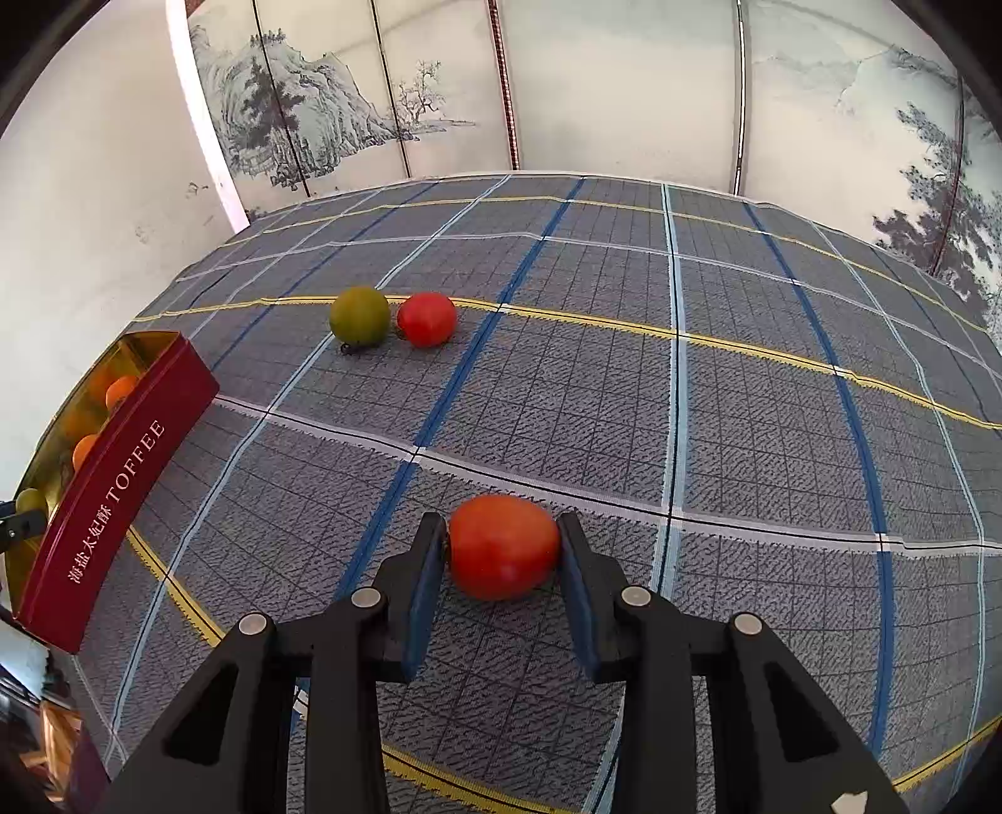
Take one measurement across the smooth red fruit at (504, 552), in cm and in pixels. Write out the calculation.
Physical size ≈ 3.0 cm
Endpoints: (502, 494), (506, 600)
Size in pixels = √((506 - 502)² + (600 - 494)²) = 106 px
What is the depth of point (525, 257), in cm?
26.3
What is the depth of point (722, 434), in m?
0.145
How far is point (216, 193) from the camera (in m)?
1.212
